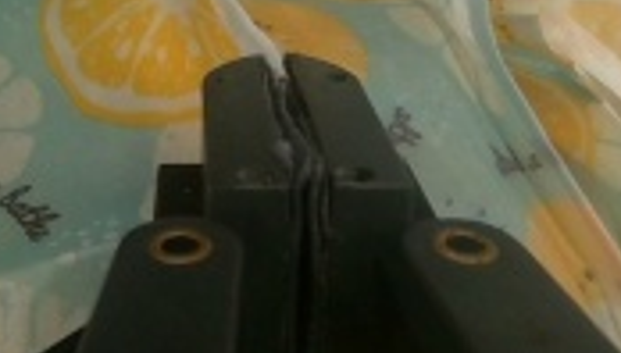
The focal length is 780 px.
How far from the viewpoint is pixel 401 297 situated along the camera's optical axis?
0.243 ft

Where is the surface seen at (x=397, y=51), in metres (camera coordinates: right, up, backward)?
(0.016, 0.024, -0.151)

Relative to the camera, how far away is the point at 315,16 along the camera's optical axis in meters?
0.161

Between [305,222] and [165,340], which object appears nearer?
[165,340]

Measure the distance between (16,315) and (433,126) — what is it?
0.239ft

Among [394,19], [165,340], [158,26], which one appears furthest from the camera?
[394,19]

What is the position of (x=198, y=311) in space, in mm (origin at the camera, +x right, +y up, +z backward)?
(-9, -11, -63)

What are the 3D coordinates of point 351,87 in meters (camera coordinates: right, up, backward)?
(0.005, 0.012, -0.102)

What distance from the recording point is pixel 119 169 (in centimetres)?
11.9

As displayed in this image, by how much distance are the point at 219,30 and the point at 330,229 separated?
0.067 metres

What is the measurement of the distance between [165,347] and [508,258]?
32mm

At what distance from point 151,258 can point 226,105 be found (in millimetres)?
30

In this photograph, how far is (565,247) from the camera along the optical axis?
12.7cm

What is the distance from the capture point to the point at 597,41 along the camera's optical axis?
0.170m

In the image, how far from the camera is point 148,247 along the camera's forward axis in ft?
0.232

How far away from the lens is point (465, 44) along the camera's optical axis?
0.498 feet

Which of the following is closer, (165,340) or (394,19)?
(165,340)

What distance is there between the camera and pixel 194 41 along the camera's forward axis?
5.29 inches

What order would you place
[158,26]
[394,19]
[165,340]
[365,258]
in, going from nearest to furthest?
[165,340], [365,258], [158,26], [394,19]

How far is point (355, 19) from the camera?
0.161 m

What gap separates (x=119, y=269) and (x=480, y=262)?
3.2 centimetres

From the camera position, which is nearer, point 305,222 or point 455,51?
point 305,222
